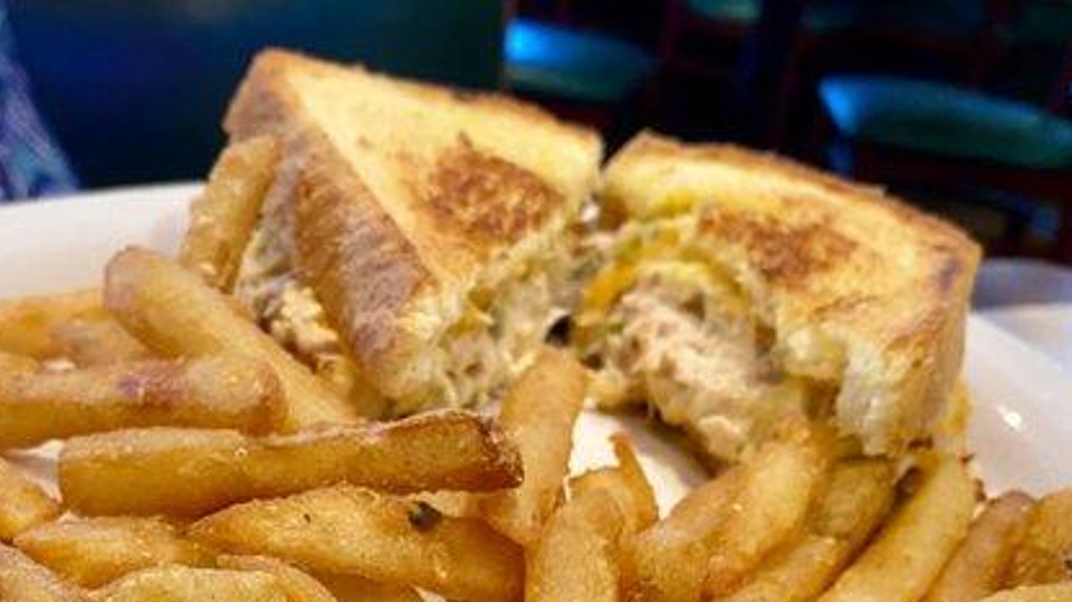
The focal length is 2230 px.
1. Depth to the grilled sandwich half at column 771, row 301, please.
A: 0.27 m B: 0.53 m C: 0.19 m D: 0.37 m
B
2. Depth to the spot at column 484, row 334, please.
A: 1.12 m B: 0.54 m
B
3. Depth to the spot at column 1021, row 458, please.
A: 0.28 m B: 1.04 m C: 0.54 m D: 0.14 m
C
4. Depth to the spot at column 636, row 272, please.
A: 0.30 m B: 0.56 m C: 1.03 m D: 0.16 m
B
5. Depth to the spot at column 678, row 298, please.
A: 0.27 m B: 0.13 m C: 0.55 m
C
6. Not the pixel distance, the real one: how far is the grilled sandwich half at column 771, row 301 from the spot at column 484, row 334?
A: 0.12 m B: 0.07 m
B
